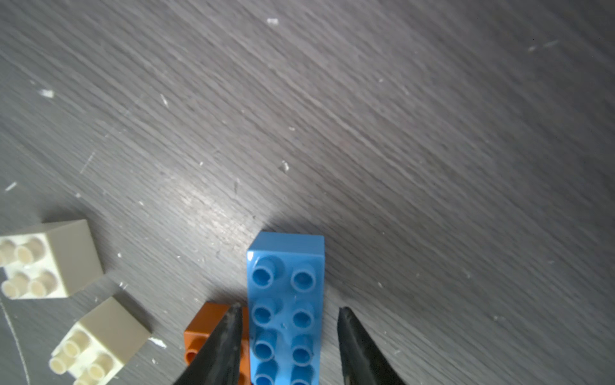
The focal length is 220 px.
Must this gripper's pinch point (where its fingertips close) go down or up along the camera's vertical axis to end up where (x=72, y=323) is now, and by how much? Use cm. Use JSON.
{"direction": "down", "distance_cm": 2.4}

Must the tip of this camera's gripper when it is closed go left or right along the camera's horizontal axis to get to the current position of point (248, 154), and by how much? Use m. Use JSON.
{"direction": "left", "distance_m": 0.028}

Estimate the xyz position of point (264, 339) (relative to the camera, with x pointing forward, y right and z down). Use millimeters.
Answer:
(82, -13, 52)

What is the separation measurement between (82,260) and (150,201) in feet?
0.161

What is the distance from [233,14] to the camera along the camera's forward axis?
86mm

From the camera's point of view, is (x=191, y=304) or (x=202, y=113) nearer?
(x=202, y=113)

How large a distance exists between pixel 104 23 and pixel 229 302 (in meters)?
0.132

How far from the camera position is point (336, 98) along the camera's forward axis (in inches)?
3.44

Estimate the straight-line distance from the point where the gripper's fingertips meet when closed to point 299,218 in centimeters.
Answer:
4.1

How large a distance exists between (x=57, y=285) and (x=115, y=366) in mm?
48

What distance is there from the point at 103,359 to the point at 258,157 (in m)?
0.126

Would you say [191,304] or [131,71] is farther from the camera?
[191,304]

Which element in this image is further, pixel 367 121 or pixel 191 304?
pixel 191 304

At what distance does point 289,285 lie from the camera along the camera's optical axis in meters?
0.080

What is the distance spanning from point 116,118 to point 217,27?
62mm

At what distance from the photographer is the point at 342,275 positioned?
103mm

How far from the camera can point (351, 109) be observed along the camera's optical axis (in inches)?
3.45

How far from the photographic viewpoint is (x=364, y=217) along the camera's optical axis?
9.6cm

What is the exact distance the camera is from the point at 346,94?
0.087 m

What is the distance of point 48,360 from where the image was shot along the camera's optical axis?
0.143 m

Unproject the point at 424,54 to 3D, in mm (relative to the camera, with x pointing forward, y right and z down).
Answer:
(81, 47, -49)

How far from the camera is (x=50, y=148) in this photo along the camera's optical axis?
0.108 metres

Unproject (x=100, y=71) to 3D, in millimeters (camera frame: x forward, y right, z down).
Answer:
(97, -90, -52)

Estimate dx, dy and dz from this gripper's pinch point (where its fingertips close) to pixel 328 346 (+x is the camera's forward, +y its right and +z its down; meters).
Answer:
(0.018, 0.010, 0.023)

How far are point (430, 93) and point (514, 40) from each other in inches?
1.21
